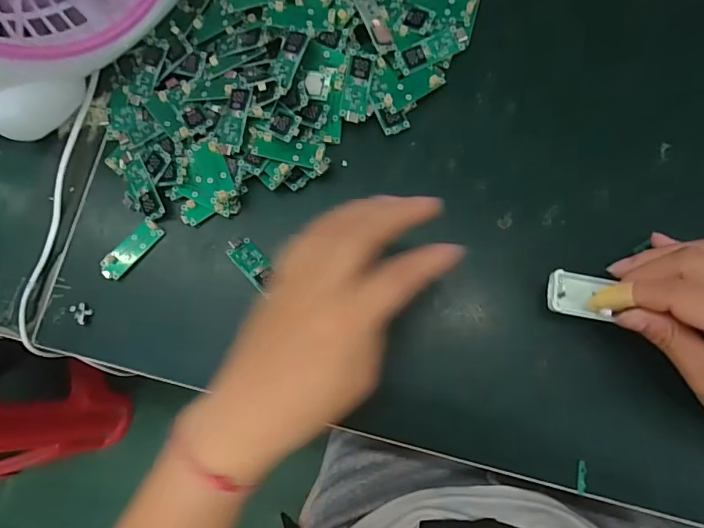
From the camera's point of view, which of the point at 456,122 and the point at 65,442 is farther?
the point at 65,442

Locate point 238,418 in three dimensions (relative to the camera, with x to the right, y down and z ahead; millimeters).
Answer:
(-55, 76, 224)

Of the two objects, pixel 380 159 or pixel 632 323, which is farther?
pixel 380 159

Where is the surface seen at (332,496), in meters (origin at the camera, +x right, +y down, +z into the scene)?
(-0.018, 0.216, 0.423)

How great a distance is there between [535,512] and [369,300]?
0.26 meters

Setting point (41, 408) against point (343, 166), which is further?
point (41, 408)

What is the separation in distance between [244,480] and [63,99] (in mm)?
312

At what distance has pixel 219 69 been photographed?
13.27 inches

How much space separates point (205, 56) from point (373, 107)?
0.439ft

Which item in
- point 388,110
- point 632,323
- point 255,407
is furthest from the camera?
point 388,110

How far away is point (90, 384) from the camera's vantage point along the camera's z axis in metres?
0.94

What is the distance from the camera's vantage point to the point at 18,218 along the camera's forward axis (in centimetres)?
35.0

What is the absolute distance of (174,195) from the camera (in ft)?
1.09

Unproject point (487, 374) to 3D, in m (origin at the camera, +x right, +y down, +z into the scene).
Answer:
(0.092, 0.076, 0.312)

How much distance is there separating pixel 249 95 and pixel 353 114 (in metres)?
0.07

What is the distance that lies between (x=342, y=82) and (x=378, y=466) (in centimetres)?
32.9

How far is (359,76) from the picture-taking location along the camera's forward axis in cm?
32.1

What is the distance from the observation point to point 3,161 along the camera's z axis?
0.36 meters

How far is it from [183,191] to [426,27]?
212mm

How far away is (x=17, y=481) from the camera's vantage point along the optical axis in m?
1.07

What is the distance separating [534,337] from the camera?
12.03 inches

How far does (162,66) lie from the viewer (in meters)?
0.34

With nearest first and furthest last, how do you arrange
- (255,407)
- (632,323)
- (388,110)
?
1. (255,407)
2. (632,323)
3. (388,110)
